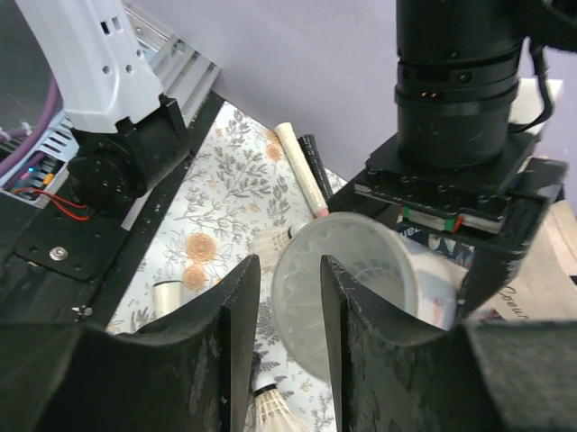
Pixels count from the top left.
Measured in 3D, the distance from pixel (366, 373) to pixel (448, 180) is 14.5 centimetres.
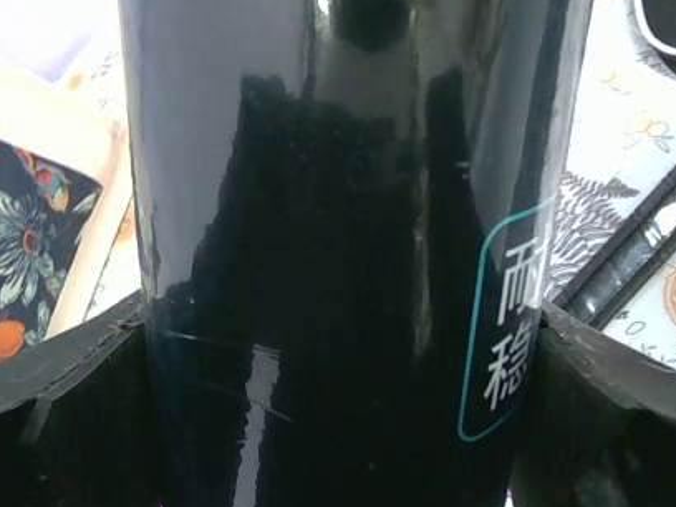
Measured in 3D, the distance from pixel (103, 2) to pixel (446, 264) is 66.7 centimetres.
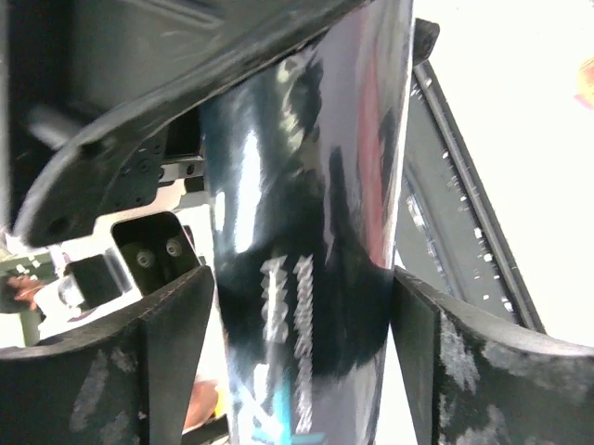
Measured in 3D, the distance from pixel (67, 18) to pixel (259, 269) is 8.0 centimetres.
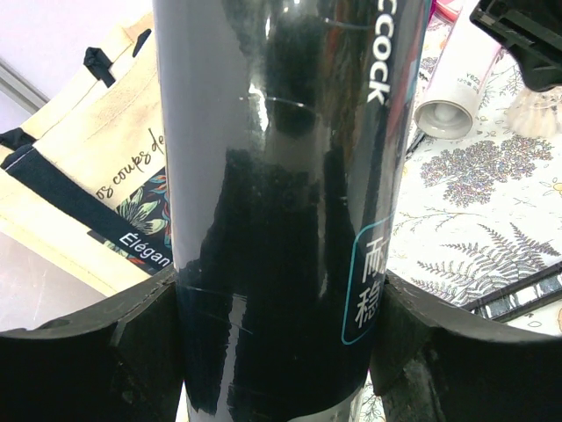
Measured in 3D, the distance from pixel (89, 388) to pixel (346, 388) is 6.9 centimetres.
